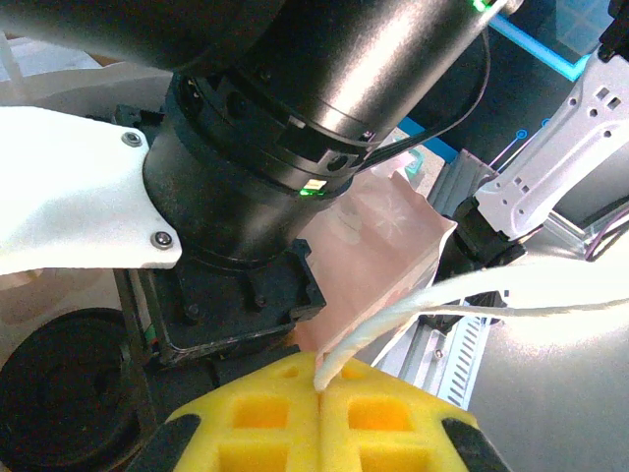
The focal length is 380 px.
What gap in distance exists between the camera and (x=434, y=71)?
8.5 cm

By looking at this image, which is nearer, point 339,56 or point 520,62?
point 339,56

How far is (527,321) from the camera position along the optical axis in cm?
55.1

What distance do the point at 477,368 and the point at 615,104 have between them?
0.328 m

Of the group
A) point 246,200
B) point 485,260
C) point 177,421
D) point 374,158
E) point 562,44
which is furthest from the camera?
point 562,44

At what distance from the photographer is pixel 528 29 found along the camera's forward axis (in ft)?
1.927

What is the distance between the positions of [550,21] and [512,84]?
0.100 meters

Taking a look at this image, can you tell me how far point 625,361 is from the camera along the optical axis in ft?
1.900

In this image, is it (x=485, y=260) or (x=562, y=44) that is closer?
(x=485, y=260)

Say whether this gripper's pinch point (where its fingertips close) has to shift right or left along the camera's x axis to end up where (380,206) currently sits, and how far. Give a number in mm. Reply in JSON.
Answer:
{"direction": "right", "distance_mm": 38}

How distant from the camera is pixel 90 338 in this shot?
0.203 metres

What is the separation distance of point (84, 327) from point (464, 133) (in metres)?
0.712

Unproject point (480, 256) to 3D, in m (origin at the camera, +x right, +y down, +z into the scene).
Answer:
(0.192, 0.024, 0.441)

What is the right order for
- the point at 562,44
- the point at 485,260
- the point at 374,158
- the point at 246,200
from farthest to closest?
1. the point at 562,44
2. the point at 485,260
3. the point at 374,158
4. the point at 246,200

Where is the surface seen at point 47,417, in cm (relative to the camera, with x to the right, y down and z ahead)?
(-13.2, 9.0, 18.7)

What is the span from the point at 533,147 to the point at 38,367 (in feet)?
1.298

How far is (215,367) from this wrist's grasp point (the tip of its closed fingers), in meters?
0.035

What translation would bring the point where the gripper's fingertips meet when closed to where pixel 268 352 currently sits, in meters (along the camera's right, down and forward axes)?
(-0.017, 0.005, 0.035)

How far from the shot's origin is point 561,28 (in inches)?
22.34

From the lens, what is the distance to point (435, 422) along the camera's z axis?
2.42 inches

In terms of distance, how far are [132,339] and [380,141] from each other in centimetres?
9.0

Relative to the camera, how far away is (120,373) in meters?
0.200

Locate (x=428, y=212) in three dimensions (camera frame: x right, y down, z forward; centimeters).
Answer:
(6.2, -1.2, 20.6)

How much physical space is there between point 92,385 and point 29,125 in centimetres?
14.8

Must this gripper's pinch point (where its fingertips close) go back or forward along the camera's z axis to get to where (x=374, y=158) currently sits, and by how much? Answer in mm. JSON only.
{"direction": "forward", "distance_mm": 35}

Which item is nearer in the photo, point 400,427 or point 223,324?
point 400,427

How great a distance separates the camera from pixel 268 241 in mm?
116
